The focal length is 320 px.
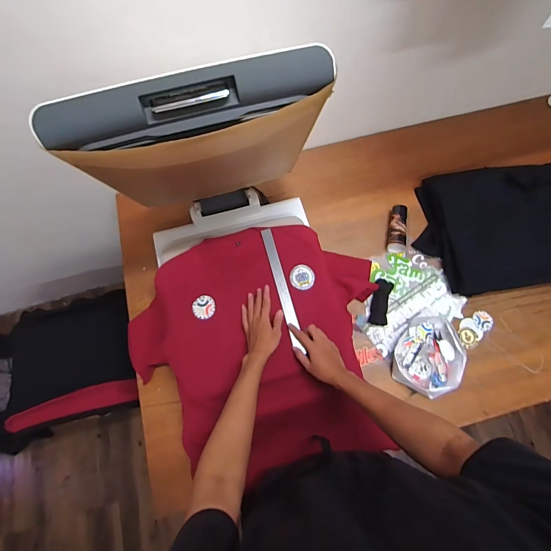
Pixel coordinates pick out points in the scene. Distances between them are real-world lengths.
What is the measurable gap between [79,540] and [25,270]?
1.267m

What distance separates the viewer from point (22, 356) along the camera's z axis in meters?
1.065

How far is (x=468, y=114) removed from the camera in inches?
45.35

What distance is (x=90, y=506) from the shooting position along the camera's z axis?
1.406 m

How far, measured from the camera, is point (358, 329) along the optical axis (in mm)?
883

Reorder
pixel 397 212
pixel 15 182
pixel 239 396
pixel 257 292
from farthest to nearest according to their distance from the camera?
pixel 15 182
pixel 397 212
pixel 257 292
pixel 239 396

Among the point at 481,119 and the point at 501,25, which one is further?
the point at 481,119

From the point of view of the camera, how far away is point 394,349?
2.826ft

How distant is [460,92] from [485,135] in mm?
170

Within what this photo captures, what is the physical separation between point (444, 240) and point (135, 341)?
89.5 centimetres

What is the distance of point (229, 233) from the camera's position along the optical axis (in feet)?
2.764

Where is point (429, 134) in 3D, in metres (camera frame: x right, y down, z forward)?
(0.534, -0.488, 1.120)

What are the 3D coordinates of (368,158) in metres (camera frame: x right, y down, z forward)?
(0.306, -0.388, 1.068)

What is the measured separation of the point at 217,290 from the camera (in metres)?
0.801

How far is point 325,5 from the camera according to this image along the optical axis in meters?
0.693

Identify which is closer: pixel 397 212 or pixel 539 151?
pixel 397 212

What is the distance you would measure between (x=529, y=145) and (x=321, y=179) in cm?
73.5

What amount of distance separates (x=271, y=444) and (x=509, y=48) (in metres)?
1.360

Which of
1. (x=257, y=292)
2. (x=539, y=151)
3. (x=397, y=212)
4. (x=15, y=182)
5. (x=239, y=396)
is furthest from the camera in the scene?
(x=15, y=182)

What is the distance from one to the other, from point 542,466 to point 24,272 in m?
2.062

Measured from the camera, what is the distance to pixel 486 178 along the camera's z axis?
95.0 centimetres

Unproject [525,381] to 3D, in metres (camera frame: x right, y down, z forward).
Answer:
(0.658, 0.280, 0.850)

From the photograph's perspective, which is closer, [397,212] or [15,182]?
[397,212]
